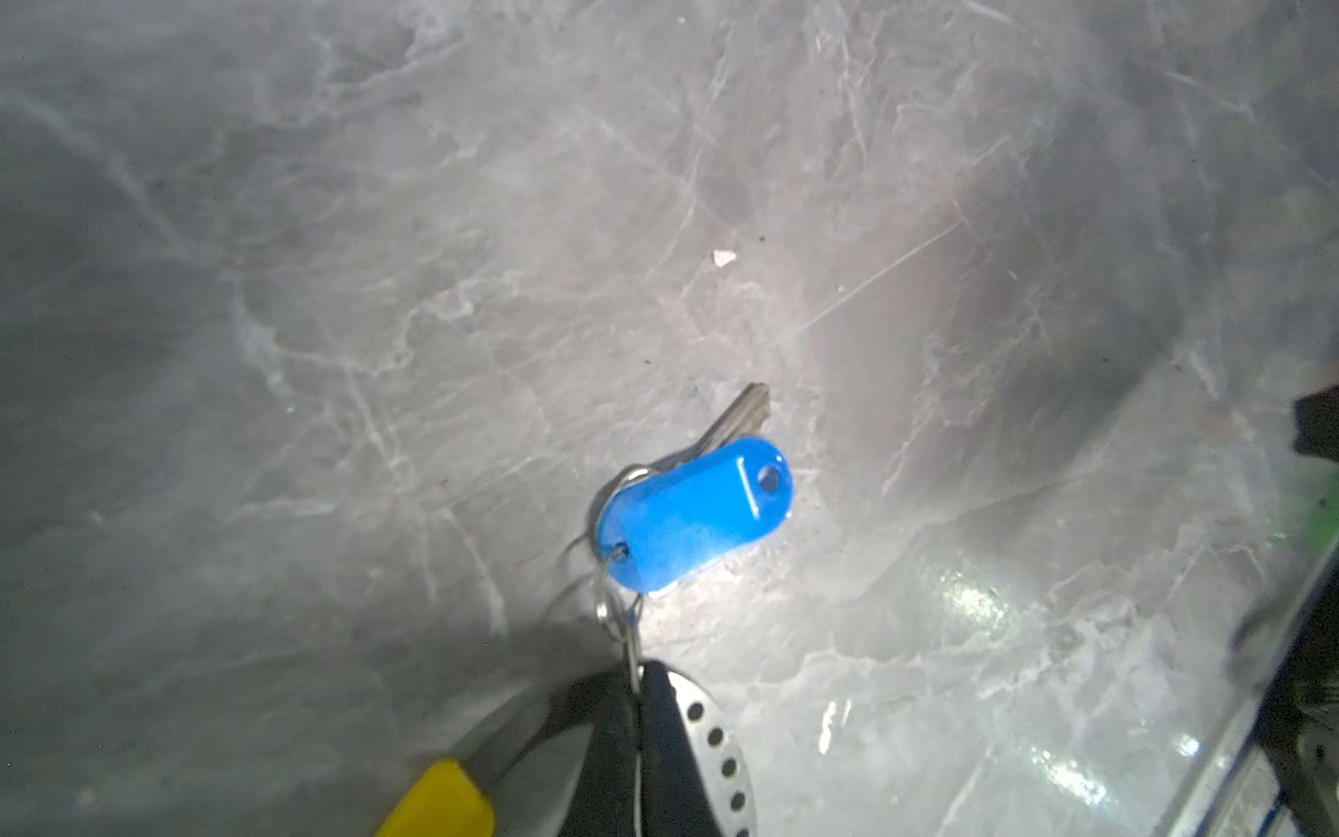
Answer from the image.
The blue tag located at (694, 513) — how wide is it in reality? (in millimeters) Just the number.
21
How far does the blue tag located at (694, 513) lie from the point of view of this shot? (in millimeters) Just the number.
102
